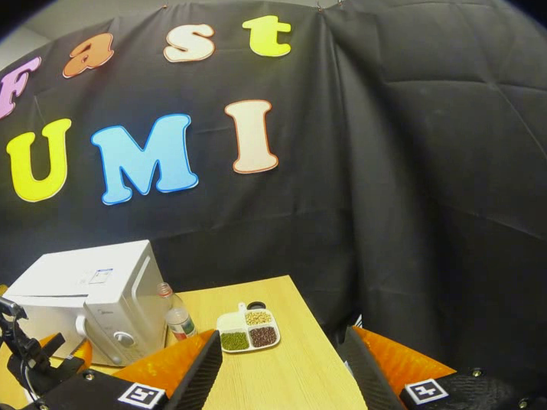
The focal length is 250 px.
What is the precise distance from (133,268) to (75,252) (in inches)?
11.40

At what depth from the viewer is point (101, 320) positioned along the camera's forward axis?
1.105 feet

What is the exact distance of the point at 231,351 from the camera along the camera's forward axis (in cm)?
46.2

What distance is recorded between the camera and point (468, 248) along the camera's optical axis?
17.28 inches

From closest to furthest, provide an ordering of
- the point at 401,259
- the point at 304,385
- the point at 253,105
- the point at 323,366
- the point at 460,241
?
the point at 304,385 < the point at 323,366 < the point at 460,241 < the point at 401,259 < the point at 253,105

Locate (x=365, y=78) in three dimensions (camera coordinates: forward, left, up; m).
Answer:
(0.662, -0.289, 0.477)

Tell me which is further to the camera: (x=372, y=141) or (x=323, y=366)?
(x=372, y=141)

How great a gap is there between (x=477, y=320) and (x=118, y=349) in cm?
87.1

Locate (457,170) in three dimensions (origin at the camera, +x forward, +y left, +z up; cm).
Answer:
(44.5, -42.0, 10.4)

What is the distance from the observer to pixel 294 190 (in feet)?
2.93

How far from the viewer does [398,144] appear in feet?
1.97

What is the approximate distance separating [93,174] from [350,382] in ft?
3.25

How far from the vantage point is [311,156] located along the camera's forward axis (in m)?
0.88

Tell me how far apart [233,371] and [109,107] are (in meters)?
0.96

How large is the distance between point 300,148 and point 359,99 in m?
0.30

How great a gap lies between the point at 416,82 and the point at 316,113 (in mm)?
426

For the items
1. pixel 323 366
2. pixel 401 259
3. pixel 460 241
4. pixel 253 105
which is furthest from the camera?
pixel 253 105

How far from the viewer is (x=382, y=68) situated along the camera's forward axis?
57.0 centimetres

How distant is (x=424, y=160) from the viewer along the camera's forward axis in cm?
52.5

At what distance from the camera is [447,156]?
46.1cm

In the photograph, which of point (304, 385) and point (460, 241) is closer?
point (304, 385)

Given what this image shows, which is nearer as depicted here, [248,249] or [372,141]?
[372,141]

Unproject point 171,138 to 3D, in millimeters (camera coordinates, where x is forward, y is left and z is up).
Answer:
(754, 341, 261)
